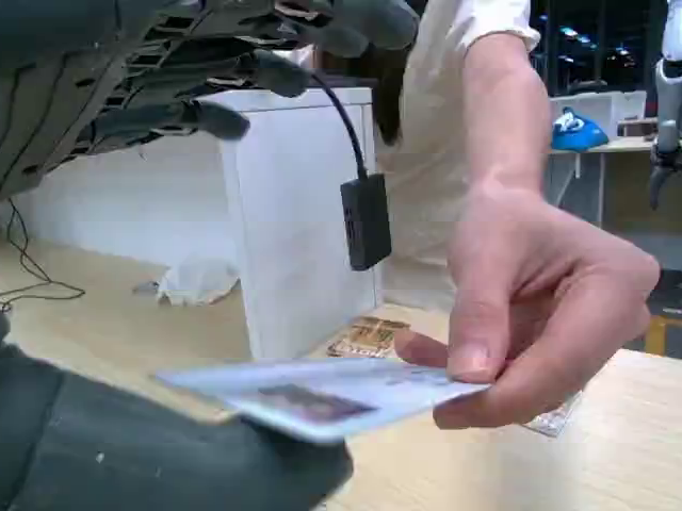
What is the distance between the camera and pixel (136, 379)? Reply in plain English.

Pixel (136, 379) is at a depth of 42.4 centimetres.

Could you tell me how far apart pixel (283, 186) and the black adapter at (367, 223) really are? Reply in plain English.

The 3D distance between pixel (283, 186) and the black adapter at (367, 223) comes to 8.8 centimetres.

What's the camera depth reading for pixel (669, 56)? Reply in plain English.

The camera is separated from pixel (669, 56) by 160.0 centimetres.

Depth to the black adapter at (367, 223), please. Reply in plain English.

The black adapter at (367, 223) is at a depth of 35.0 centimetres.

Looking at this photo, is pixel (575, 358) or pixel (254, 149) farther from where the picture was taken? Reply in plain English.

Of pixel (575, 358) and pixel (254, 149), the one sitting further away is pixel (254, 149).

